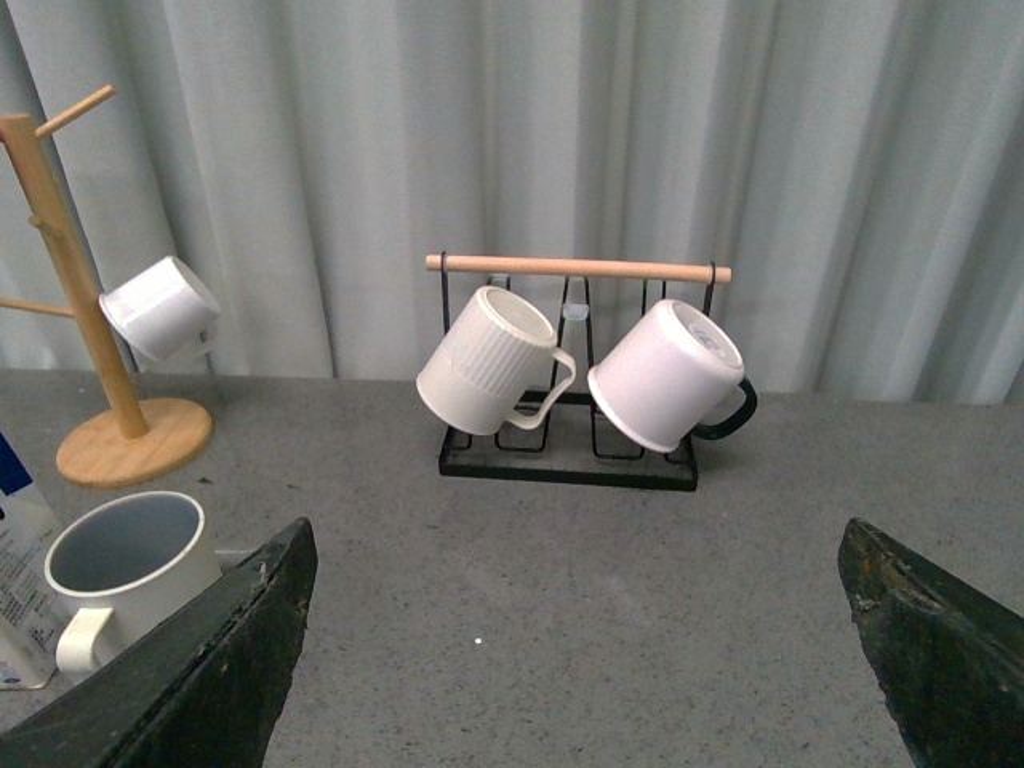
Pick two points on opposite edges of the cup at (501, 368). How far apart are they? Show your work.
Actual size ≈ 11.4 cm
Opposite edges: (459, 429), (540, 312)
Size in pixels = sqrt((540 - 459)^2 + (429 - 312)^2) = 142 px
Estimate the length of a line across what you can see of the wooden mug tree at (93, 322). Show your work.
Actual size ≈ 28.6 cm
Opposite edges: (35, 125), (141, 481)
Size in pixels = sqrt((141 - 35)^2 + (481 - 125)^2) = 371 px
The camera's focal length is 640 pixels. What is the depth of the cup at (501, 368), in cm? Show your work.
Distance from the camera = focal length * actual size / size in pixels = 640 * 11.4 / 142 = 51.4 cm
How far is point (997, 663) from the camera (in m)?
0.070
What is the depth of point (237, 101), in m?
0.545
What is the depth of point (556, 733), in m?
0.359
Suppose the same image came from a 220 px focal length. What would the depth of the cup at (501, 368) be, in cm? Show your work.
Distance from the camera = focal length * actual size / size in pixels = 220 * 11.4 / 142 = 17.7 cm
